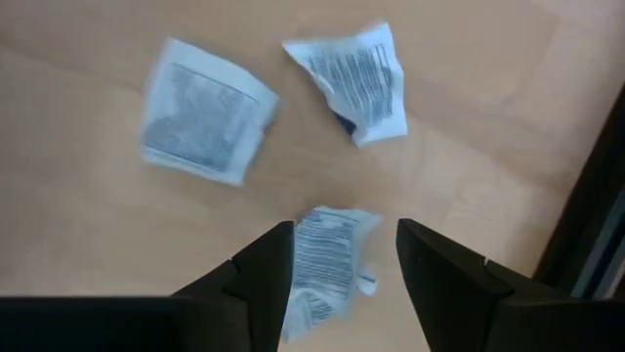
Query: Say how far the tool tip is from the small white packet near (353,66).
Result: About 6.6 centimetres.
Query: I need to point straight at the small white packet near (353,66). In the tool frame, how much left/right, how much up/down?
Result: Right 0.6 centimetres / up 5.3 centimetres.
